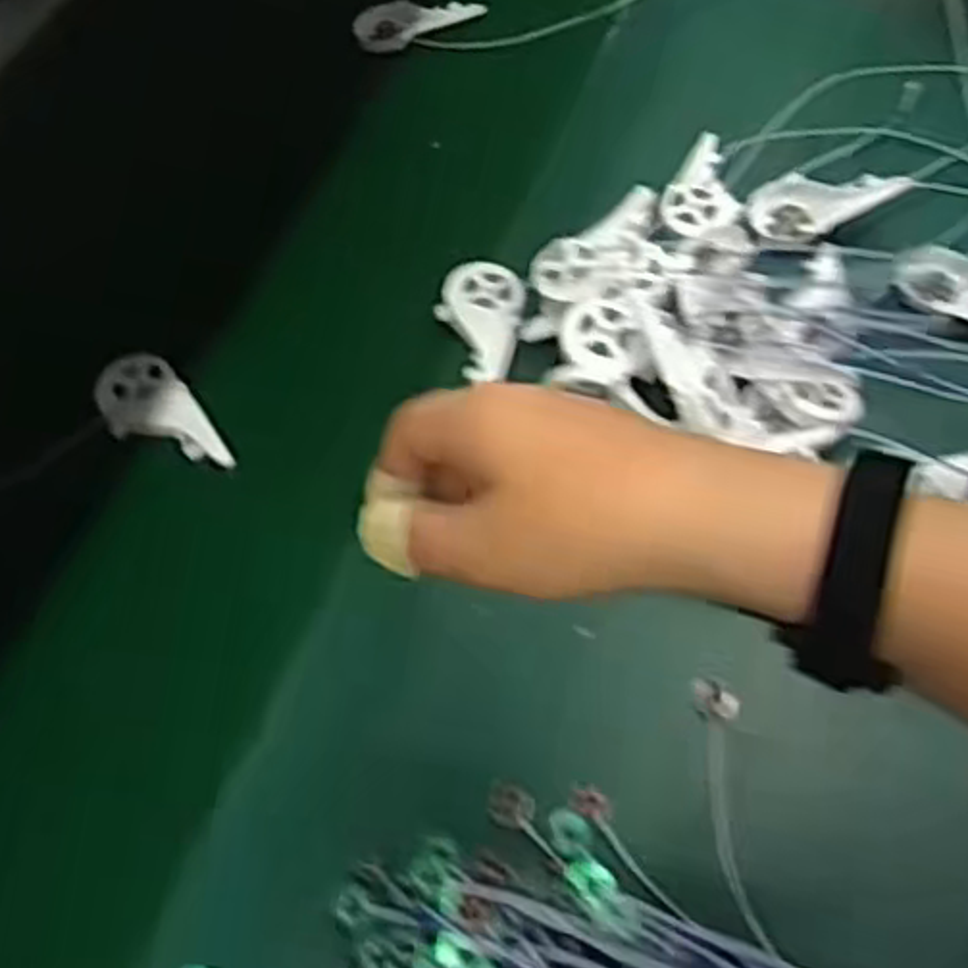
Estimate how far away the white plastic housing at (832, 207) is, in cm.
73.9
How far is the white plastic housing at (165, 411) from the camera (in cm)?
66.5
